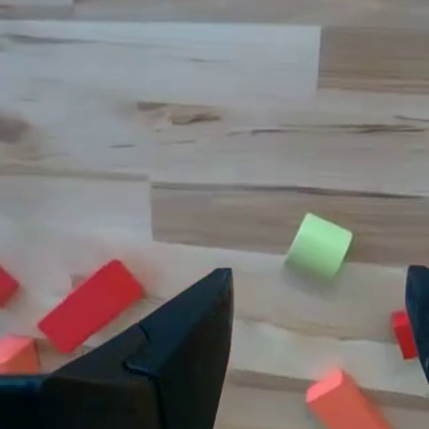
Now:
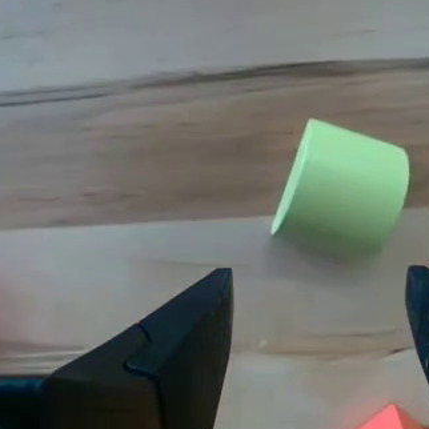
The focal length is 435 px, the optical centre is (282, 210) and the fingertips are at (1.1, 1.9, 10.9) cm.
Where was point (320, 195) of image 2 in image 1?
[304, 249]
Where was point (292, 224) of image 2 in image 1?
[290, 261]
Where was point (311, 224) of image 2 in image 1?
[299, 262]
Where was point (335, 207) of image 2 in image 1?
[309, 256]
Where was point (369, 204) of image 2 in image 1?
[327, 257]
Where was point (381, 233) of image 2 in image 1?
[332, 272]
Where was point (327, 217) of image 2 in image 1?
[307, 260]
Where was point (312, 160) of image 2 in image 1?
[304, 232]
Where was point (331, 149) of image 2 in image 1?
[314, 228]
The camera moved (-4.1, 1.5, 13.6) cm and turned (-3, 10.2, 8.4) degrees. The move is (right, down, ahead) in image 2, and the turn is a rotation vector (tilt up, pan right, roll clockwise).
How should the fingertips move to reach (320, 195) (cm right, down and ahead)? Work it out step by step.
In image 1: (304, 249)
Lens distortion: small
Without the rotation = (304, 249) rotated by (3, -10.2, -8.4) degrees = (230, 228)
Shift in x = 230 - 320 = -90 px
Pixels from centre = 230 - 282 = -52 px
Depth = (focal length * move right - pixels from centre * move ahead) / shift = (435 * (-4.1) - (-52) * 13.6) / (-90) = (-1783.5 - (-707.2)) / (-90) = -1076.3 / (-90) = 12.0 cm
Right of the camera = (x - centre x) * depth / focal length = (320 - 282) * 12.0 / 435 = 1.0 cm
Down from the camera = (y - centre y) * depth / focal length = (195 - 210) * 12.0 / 435 = -0.4 cm
From the fingertips = (right, down, depth) - fingertips = (1.0, -0.4, 12.0) - (1.1, 1.9, 10.9) = (-0.1, -2.3, 1.1) cm
Would closing now pinch that exact spot? no
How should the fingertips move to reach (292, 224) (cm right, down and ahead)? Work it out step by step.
In image 1: (290, 261)
Lens distortion: small
Without the rotation = (290, 261) rotated by (3, -10.2, -8.4) degrees = (218, 242)
Shift in x = 218 - 292 = -74 px
Pixels from centre = 218 - 282 = -64 px
Depth = (focal length * move right - pixels from centre * move ahead) / shift = (435 * (-4.1) - (-64) * 13.6) / (-74) = (-1783.5 - (-870.4)) / (-74) = -913.1 / (-74) = 12.3 cm
Right of the camera = (x - centre x) * depth / focal length = (292 - 282) * 12.3 / 435 = 0.3 cm
Down from the camera = (y - centre y) * depth / focal length = (224 - 210) * 12.3 / 435 = 0.4 cm
From the fingertips = (right, down, depth) - fingertips = (0.3, 0.4, 12.3) - (1.1, 1.9, 10.9) = (-0.8, -1.5, 1.4) cm
Would closing now pinch that exact spot? no
